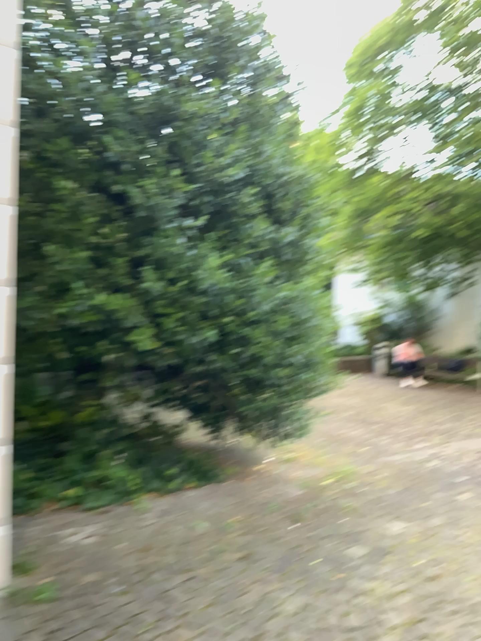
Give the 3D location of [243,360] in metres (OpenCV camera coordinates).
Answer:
(0.03, 0.35, 4.01)

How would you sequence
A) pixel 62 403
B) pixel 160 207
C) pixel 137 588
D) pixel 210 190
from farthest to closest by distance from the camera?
pixel 62 403
pixel 210 190
pixel 160 207
pixel 137 588

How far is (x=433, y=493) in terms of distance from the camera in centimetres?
443

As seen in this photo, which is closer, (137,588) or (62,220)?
(137,588)

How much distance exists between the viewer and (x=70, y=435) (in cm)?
427

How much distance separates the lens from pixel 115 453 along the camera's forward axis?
4.42m

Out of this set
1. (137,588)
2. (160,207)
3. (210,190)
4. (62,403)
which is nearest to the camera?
(137,588)

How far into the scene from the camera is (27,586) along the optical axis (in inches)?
101

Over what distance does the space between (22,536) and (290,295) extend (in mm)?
2354

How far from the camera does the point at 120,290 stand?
3.45m

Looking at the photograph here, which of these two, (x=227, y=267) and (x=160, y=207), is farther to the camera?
(x=227, y=267)

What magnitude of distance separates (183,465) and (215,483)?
0.34 metres

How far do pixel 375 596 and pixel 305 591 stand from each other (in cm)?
35

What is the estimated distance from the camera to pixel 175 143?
3.32 metres

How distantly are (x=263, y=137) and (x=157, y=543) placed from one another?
275 centimetres

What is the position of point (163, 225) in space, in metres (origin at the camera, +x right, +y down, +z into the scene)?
(-0.48, -0.55, 3.37)

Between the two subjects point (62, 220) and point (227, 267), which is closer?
point (62, 220)

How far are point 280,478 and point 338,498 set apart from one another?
61cm

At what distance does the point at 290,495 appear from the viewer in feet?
13.7

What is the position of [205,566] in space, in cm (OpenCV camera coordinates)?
(-18, 136, 288)

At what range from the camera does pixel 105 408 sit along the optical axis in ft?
14.7

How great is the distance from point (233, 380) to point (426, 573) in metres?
1.75

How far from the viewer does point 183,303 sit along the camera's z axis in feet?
11.9
